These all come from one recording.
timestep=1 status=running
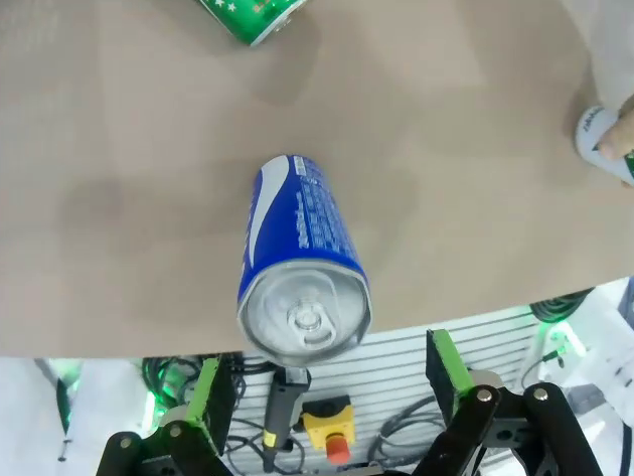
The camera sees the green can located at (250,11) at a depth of 6.1 inches.
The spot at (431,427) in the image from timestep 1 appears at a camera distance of 22.8 inches.
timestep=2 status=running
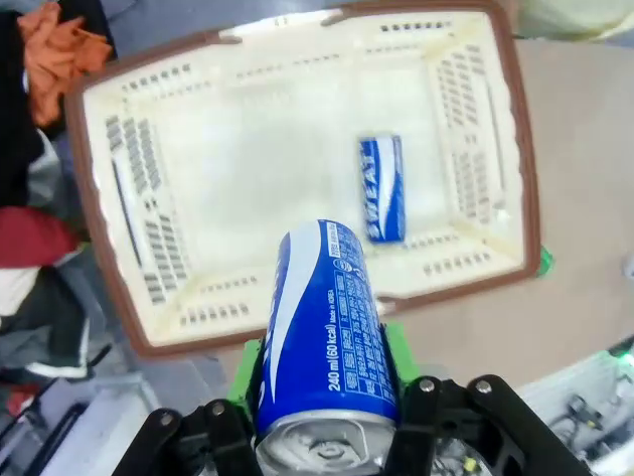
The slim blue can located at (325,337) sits 4.8 inches from the camera.
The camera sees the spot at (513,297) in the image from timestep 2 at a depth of 21.7 inches.
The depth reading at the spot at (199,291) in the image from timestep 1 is 10.4 inches.
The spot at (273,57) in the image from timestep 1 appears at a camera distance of 8.0 inches.
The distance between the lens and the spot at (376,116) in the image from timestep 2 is 18.2 inches.
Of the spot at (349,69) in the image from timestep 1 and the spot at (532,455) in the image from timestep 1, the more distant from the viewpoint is the spot at (349,69) in the image from timestep 1.
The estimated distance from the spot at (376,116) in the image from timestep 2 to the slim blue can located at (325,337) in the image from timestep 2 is 15.7 inches.
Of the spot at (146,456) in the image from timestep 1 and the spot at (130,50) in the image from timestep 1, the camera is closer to the spot at (146,456) in the image from timestep 1.
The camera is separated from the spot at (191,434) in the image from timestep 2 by 3.7 inches.
